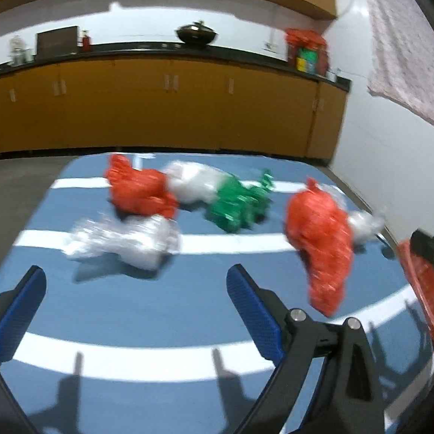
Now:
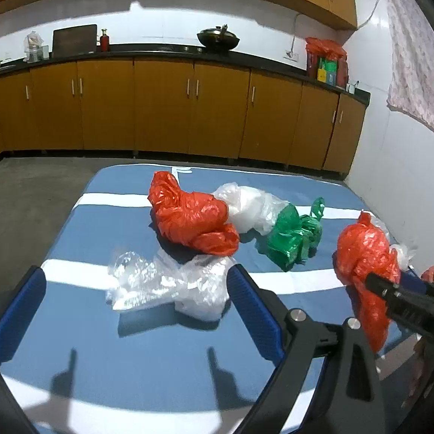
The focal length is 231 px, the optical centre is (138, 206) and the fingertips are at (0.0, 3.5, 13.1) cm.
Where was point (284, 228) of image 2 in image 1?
[226, 196]
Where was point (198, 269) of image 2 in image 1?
[135, 225]
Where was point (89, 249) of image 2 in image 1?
[57, 221]
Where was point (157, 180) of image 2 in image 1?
[110, 161]
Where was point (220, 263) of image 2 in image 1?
[155, 220]
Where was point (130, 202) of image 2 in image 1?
[94, 183]
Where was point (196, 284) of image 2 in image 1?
[133, 237]
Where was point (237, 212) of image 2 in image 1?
[181, 183]
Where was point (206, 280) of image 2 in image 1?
[141, 233]
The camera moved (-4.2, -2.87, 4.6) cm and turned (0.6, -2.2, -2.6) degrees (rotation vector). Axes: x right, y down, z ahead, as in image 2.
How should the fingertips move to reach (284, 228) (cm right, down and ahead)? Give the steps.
In image 1: (226, 196)
Lens distortion: too large to triangulate
Estimated depth: about 21.8 cm
Right of the camera: about 16.2 cm
Down from the camera: about 2.4 cm
From the fingertips = (right, down, depth) - fingertips = (16.2, 2.4, 21.8) - (0.0, 3.5, 13.1) = (16.2, -1.1, 8.7) cm
Is that point where the fingertips would close? no
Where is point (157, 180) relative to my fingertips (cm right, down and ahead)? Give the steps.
In image 1: (110, 161)
Lens distortion: small
Without the rotation = (110, 161) rotated by (-0.6, 2.2, 2.6) degrees = (121, 163)
Shift in x = 121 - 157 = -36 px
Pixels from centre = 121 - 138 = -17 px
Depth = (focal length * move right - pixels from centre * move ahead) / shift = (231 * (-4.2) - (-17) * 4.6) / (-36) = (-970.2 - (-78.2)) / (-36) = -892 / (-36) = 24.8 cm
Right of the camera = (x - centre x) * depth / focal length = (157 - 138) * 24.8 / 231 = 2.0 cm
Down from the camera = (y - centre y) * depth / focal length = (180 - 206) * 24.8 / 231 = -2.8 cm
From the fingertips = (right, down, depth) - fingertips = (2.0, -2.8, 24.8) - (0.0, 3.5, 13.1) = (2.0, -6.3, 11.7) cm
Is that point where the fingertips would close? no
